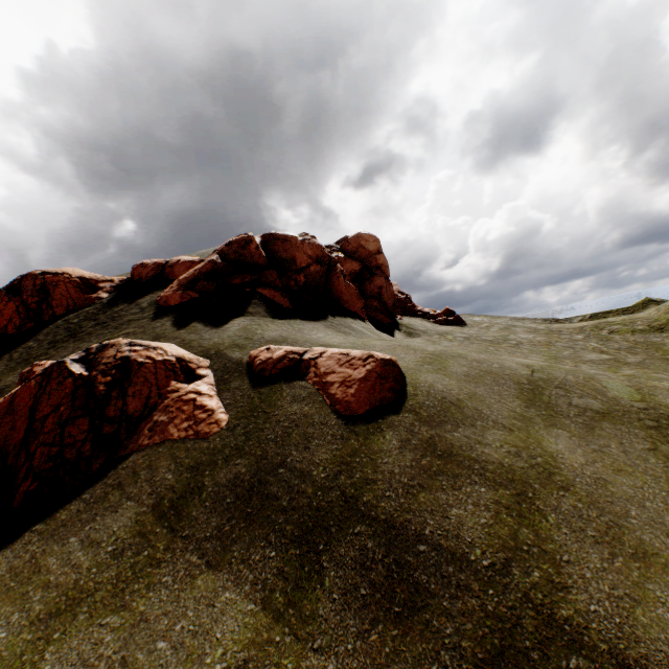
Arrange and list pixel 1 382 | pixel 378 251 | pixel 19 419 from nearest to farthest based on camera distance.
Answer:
pixel 19 419, pixel 1 382, pixel 378 251

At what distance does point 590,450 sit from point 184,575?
976 centimetres

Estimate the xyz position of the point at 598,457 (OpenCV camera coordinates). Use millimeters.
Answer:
(6639, 3090, 8414)

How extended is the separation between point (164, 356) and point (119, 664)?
24.3ft

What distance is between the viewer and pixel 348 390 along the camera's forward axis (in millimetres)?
9094

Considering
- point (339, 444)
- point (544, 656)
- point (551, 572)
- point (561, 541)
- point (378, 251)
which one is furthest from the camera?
point (378, 251)

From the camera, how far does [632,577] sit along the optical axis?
17.7 ft

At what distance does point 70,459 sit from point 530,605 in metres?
9.88

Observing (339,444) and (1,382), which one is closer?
(339,444)

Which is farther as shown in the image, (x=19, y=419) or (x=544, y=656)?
(x=19, y=419)

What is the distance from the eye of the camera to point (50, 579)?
600 centimetres

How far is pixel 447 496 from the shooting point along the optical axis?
6609 millimetres

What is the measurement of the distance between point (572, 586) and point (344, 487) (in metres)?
3.93

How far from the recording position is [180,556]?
620 centimetres

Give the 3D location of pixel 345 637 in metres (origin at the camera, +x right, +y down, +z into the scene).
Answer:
(0.16, 4.41, 4.88)

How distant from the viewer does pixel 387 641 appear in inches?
188

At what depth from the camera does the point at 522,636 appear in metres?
4.64

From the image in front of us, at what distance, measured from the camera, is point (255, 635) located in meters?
5.02

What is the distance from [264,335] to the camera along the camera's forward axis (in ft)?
42.9

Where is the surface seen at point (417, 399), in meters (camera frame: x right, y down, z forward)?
(2.27, 1.78, 9.13)

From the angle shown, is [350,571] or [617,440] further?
[617,440]

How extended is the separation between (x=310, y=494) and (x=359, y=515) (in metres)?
1.09

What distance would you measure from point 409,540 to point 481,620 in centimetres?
140
